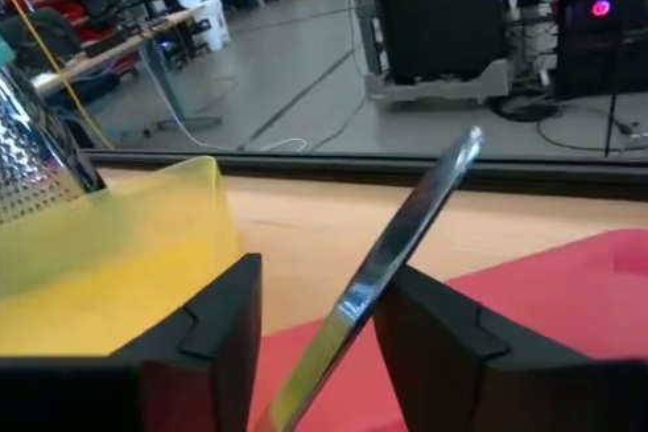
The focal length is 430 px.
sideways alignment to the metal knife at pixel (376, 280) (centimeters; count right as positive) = +1.0
